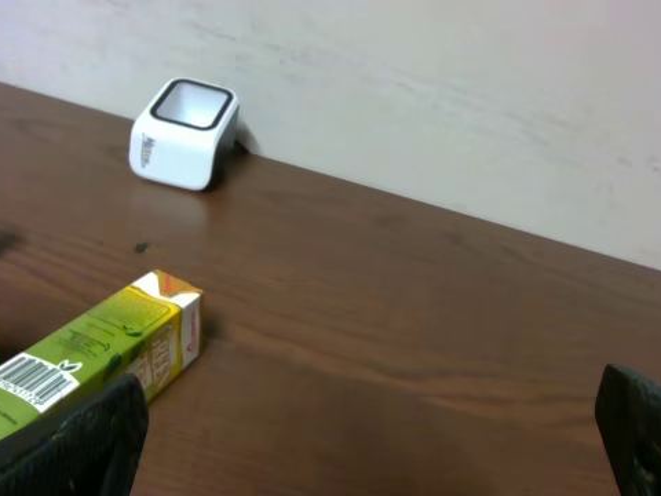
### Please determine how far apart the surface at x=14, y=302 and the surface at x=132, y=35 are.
406 mm

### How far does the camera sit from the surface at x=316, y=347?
339 mm

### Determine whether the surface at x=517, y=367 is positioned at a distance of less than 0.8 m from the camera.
yes

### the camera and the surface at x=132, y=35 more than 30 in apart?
no

